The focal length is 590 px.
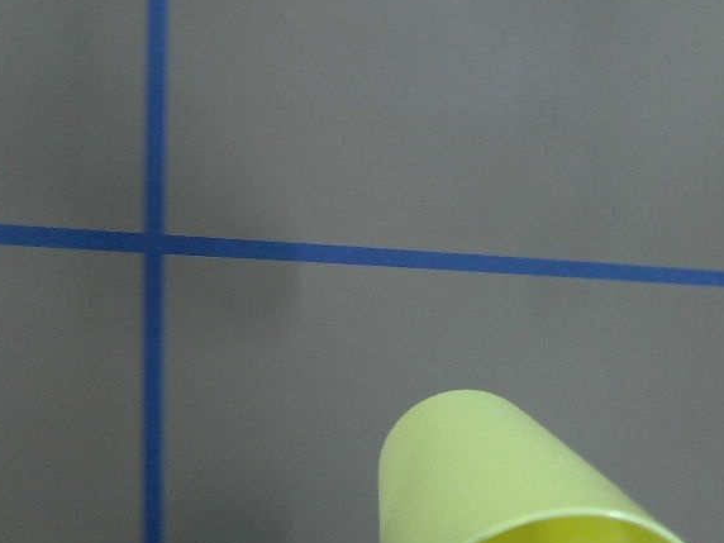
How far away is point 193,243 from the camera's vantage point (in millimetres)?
306

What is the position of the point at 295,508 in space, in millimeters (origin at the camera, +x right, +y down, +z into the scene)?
(-36, 129, 317)

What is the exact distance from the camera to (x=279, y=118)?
0.316m

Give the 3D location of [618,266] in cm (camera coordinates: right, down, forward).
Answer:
(15.5, -0.3, 36.0)

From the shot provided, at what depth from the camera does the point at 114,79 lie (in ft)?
0.977

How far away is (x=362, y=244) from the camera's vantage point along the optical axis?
12.83 inches

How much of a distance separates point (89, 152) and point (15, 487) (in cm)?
17.2

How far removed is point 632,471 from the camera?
0.363 m

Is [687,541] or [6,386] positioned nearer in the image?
[6,386]

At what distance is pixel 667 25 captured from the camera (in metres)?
0.368

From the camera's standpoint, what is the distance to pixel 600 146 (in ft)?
1.175

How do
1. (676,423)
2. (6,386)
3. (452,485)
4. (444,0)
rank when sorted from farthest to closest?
(676,423) → (444,0) → (6,386) → (452,485)

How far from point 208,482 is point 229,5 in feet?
0.826

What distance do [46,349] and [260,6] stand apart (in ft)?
0.686

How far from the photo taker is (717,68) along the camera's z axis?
37.6 cm

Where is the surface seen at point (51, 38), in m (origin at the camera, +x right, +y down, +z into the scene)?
(-0.155, -0.116, 0.291)

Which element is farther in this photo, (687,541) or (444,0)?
(687,541)

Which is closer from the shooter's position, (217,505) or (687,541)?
(217,505)

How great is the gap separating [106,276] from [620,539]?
0.829 feet

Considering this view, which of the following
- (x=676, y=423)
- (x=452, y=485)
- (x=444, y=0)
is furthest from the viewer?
(x=676, y=423)

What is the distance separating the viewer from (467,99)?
13.36 inches

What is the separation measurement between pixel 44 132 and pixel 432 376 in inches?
9.47

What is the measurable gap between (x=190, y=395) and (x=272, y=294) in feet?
0.223
